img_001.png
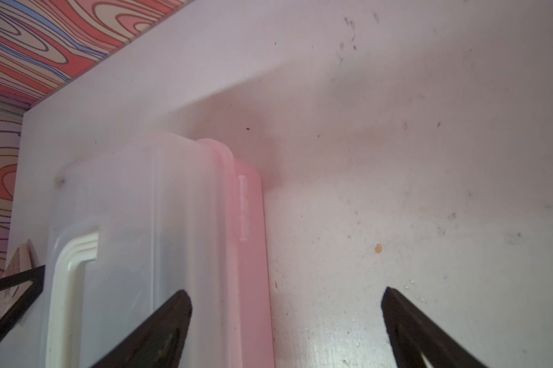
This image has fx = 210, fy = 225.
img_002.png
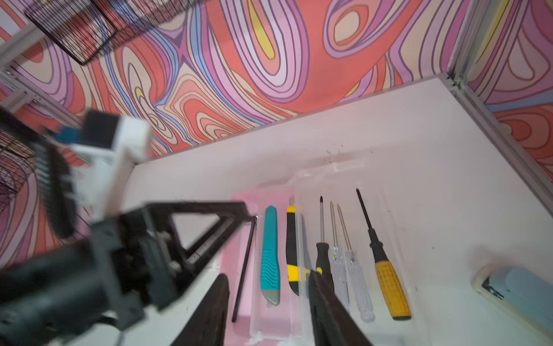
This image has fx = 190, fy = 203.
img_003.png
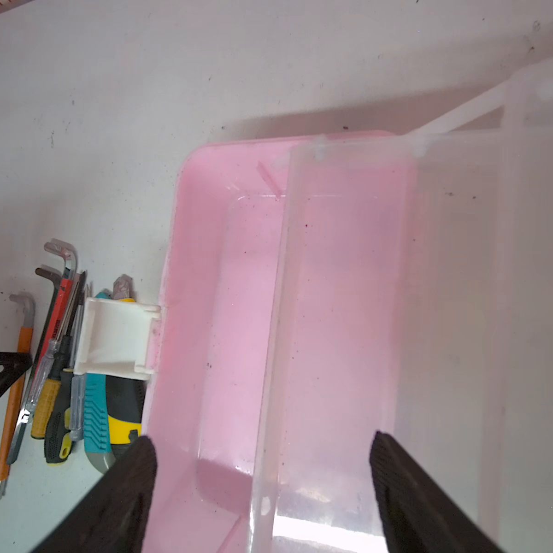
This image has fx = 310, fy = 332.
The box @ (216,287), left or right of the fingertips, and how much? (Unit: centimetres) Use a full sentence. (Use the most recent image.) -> With respect to the gripper tips, the lateral displacement of the box @ (216,287) is 3.4 centimeters left.
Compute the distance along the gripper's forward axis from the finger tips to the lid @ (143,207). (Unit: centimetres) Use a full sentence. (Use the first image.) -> Projected onto the approach axis, the distance from the fingertips to the lid @ (143,207) comes to 5.6 centimeters.
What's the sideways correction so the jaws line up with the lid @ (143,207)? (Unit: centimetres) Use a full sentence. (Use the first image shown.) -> Measured left/right from the fingertips, the lid @ (143,207) sits 9.1 centimeters left.
